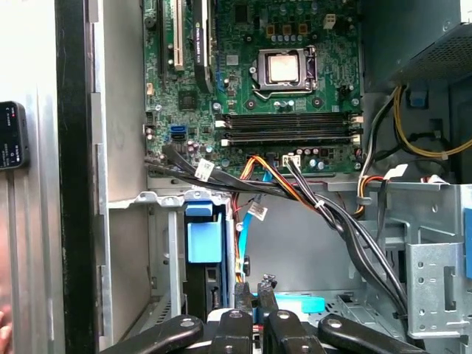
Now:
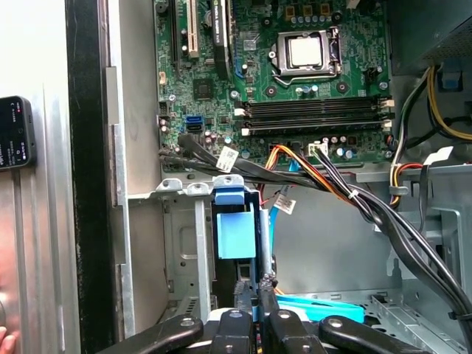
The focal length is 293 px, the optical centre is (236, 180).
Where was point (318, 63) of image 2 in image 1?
[295, 79]
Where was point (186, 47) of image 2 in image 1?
[172, 61]
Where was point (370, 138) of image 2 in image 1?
[341, 150]
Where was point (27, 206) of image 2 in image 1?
[20, 205]
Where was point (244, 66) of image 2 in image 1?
[226, 80]
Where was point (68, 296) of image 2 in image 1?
[57, 290]
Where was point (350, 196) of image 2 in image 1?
[316, 206]
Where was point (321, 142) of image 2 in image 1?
[294, 154]
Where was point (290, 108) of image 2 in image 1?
[268, 121]
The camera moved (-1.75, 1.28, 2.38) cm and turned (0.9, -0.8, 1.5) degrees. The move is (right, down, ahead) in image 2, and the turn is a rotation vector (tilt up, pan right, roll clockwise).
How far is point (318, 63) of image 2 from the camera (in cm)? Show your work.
Match in image 1: (295, 79)
Lens distortion: small
Without the rotation = (295, 79) rotated by (-0.9, 0.8, -1.5) degrees = (296, 82)
Parallax in x = 296 - 318 = -22 px
Pixels from centre = 296 - 236 = 60 px
Depth = (focal length * move right - pixels from centre * move ahead) / parallax = (293 * (-1.75) - 60 * 2.38) / (-22) = (-512.75 - 142.8) / (-22) = -655.55 / (-22) = 29.8 cm
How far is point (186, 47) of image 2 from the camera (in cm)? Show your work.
Match in image 1: (172, 61)
Lens distortion: small
Without the rotation = (172, 61) rotated by (-0.9, 0.8, -1.5) degrees = (174, 68)
Parallax in y = 68 - 47 = 21 px
Pixels from centre = 68 - 180 = -112 px
Depth = (focal length * move down - pixels from centre * move ahead) / parallax = (293 * 1.28 - (-112) * 2.38) / 21 = (375.04 - (-266.56)) / 21 = 641.6 / 21 = 30.6 cm
